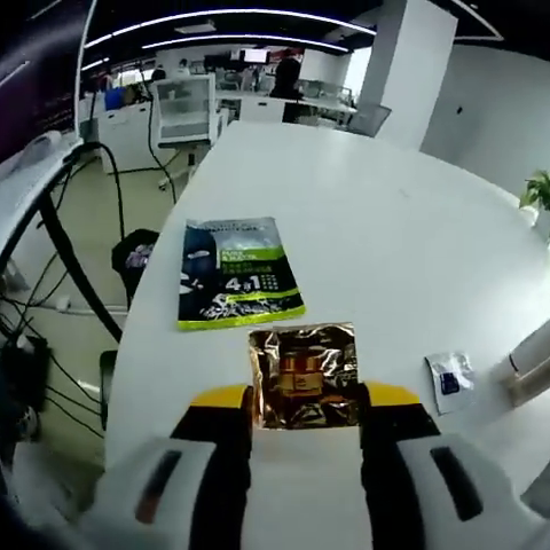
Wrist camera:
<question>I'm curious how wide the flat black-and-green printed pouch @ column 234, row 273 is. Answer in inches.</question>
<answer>It's about 4.7 inches across.</answer>
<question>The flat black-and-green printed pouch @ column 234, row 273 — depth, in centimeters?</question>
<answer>About 24.4 centimeters from the camera.</answer>
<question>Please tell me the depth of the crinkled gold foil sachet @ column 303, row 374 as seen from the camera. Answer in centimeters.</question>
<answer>About 11.3 centimeters from the camera.</answer>
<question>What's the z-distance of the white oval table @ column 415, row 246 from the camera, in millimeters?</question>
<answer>Somewhere near 344 millimeters.</answer>
